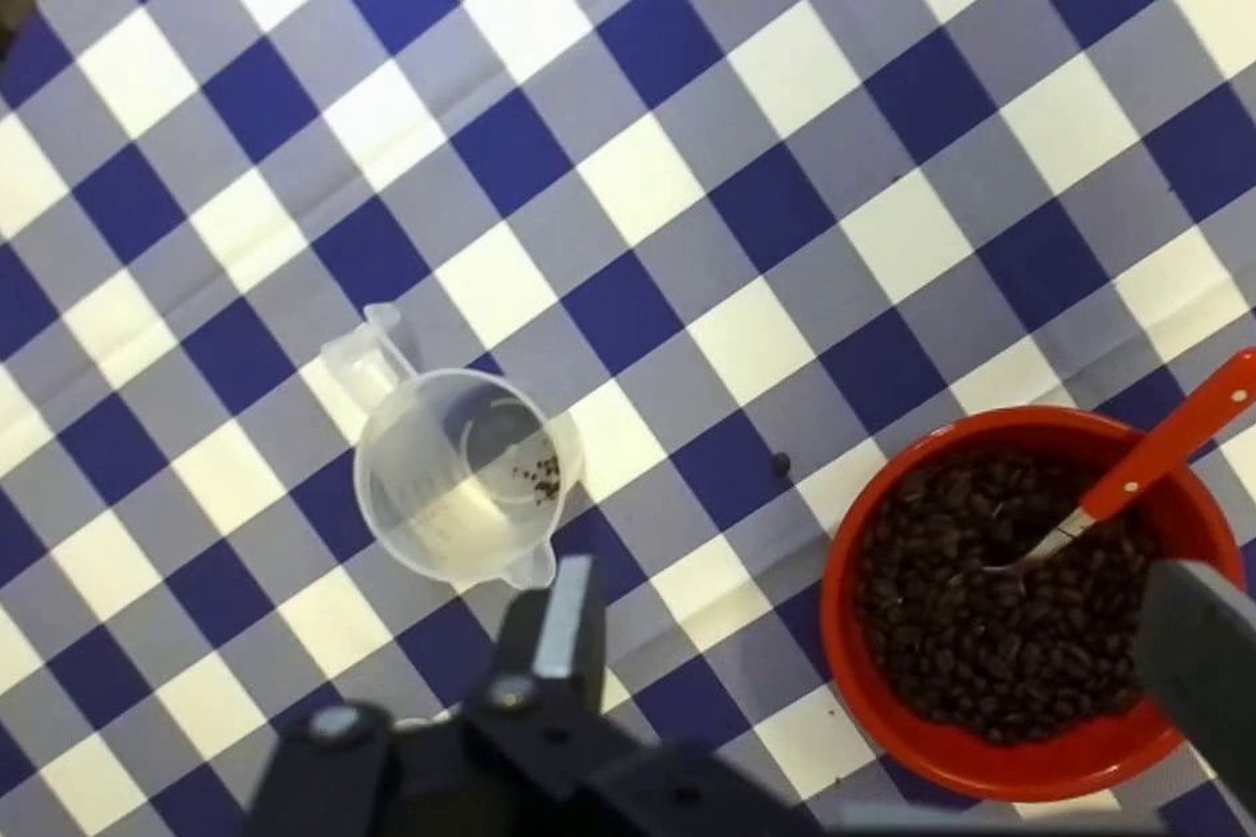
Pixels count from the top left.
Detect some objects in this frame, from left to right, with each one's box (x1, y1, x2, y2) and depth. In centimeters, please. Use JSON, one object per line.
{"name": "clear plastic measuring cup", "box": [321, 304, 582, 588], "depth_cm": 46.6}
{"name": "red bowl", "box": [821, 406, 1243, 801], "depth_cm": 40.7}
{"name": "coffee bean", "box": [852, 449, 1161, 745], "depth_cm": 42.4}

